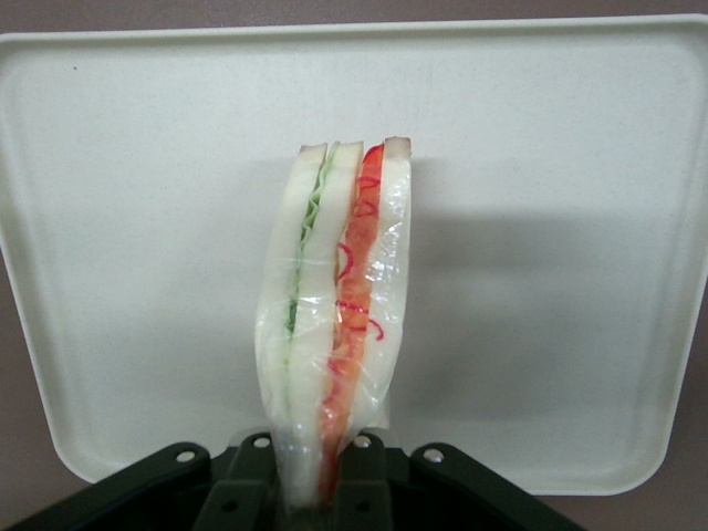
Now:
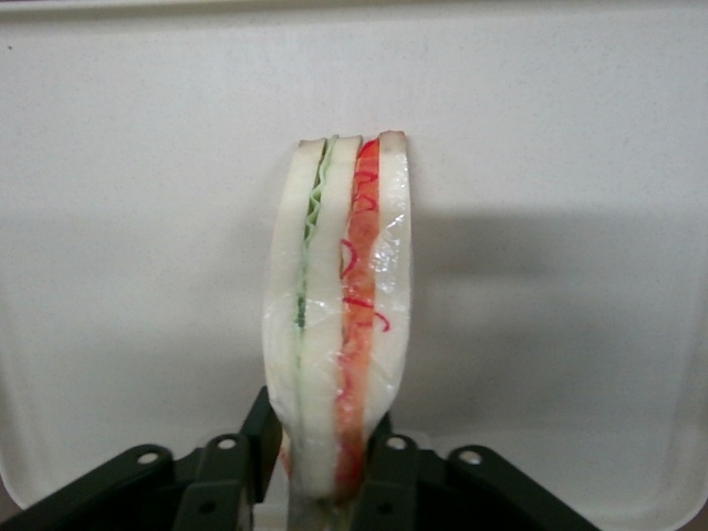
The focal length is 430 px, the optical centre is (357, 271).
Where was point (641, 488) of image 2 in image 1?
[609, 451]
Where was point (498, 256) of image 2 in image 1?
[489, 250]
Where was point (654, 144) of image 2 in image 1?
[620, 157]
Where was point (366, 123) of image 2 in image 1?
[378, 135]
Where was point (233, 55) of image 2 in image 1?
[267, 77]
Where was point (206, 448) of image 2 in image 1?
on the gripper
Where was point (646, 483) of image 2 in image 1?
[614, 448]
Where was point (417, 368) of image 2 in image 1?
[419, 347]
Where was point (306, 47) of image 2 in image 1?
[329, 71]
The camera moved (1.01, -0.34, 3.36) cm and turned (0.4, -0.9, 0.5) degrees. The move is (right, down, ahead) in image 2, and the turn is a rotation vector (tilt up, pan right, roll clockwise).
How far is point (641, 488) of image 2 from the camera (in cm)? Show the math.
Match in image 1: (609, 451)
Lens distortion: small
Corrected for the turn = (609, 451) rotated by (-0.4, 0.9, -0.5) degrees = (621, 454)
Disparity in y = 454 − 488 = -34 px
Pixels from centre = 454 − 271 = 183 px
Depth = (focal length × move down − pixels from centre × move ahead) ÷ disparity = (430 × (-0.34) − 183 × 3.36) ÷ (-34) = (-146.2 − 614.88) ÷ (-34) = -761.08 ÷ (-34) = 22.4 cm
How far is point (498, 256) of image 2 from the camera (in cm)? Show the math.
Match in image 1: (489, 250)
Lens distortion: small
Corrected for the turn = (489, 250) rotated by (-0.4, 0.9, -0.5) degrees = (496, 252)
Disparity in y = 252 − 256 = -4 px, too small to triangulate
Depth ≈ 20.0 cm
